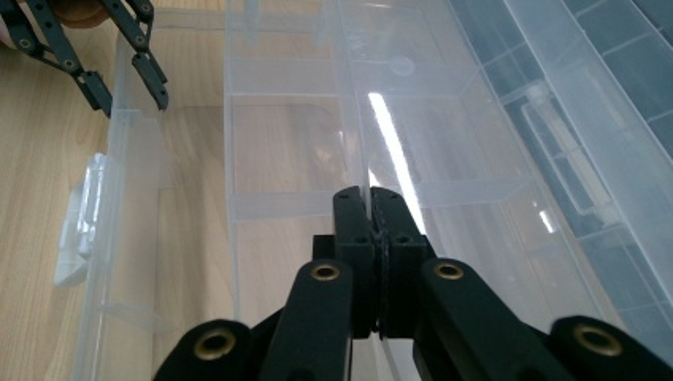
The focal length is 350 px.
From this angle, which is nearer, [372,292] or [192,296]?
[372,292]

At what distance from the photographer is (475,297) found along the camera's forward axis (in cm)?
6.3

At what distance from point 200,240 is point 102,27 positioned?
27.6 centimetres

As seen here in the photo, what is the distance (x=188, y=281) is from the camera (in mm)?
271

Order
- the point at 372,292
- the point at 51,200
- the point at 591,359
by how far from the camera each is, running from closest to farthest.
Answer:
1. the point at 591,359
2. the point at 372,292
3. the point at 51,200

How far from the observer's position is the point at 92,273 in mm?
172

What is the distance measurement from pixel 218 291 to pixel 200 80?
22.5 centimetres

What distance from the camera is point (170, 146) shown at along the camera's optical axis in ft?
1.059

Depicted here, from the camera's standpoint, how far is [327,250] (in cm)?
9.2

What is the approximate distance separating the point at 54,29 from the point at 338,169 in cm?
23.6

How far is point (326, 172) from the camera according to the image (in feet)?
1.119

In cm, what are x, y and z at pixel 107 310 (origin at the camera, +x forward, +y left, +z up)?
(16.9, 11.3, -5.9)

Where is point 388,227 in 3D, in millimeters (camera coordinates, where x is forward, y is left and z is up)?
(86, -13, -9)

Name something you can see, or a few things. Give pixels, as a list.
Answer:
- removable insert (286, 207)

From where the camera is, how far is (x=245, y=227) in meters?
0.299

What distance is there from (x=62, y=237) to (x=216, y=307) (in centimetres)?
11.3

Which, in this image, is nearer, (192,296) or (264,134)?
(192,296)

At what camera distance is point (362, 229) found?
87mm
